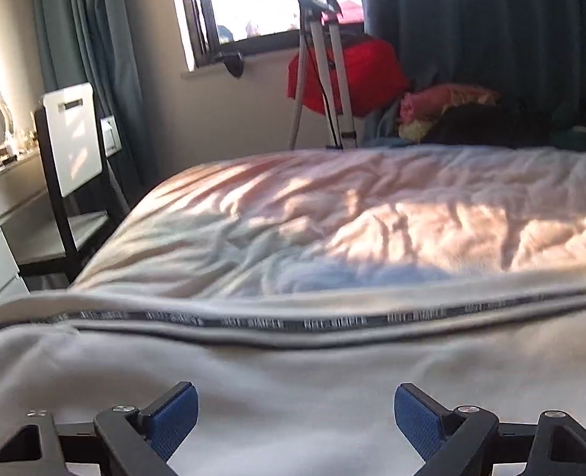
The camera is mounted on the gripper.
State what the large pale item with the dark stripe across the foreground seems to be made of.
Soft fabric

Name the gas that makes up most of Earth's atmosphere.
Nitrogen makes up most of Earth's atmosphere.

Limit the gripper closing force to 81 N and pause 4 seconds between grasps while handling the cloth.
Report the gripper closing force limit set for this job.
The gripper closing force is limited to 81 N.

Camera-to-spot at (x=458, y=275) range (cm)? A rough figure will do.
About 33 cm

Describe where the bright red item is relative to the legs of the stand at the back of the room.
The bright red item is behind and next to the legs of the stand.

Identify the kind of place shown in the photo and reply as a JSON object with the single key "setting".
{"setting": "indoor room"}

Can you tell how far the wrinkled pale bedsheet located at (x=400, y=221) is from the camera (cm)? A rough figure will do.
About 44 cm

